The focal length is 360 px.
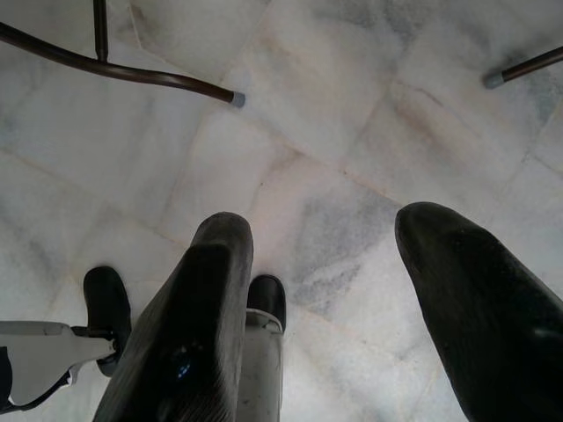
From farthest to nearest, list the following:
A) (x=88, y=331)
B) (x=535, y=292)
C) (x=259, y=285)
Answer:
1. (x=259, y=285)
2. (x=88, y=331)
3. (x=535, y=292)

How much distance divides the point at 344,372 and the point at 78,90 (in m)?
0.716

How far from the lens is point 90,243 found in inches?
25.50

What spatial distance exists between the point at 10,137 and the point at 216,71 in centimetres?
41.1

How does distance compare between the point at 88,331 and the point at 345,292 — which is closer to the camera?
the point at 88,331

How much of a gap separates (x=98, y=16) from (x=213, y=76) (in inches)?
7.98

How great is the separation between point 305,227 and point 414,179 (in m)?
0.216

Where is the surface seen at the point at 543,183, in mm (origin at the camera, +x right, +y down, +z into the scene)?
(474, -42, 635)

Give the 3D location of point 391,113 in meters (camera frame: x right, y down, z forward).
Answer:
(0.203, -0.171, 0.648)

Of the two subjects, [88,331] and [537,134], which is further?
[537,134]

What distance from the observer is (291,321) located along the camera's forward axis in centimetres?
62.6

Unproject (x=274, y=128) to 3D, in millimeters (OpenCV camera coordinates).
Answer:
(-14, -143, 651)

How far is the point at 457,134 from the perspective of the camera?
2.109 ft

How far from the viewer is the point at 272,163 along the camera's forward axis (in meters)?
0.647

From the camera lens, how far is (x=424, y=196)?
637mm

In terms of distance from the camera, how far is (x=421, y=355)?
0.616 m

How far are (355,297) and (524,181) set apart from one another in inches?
14.69

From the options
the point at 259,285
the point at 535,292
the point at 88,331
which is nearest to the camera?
the point at 535,292

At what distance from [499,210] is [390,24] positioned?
0.398 m

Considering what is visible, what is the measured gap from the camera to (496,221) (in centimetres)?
63.3

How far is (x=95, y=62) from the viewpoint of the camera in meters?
0.478

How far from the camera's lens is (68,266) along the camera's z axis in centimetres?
64.7
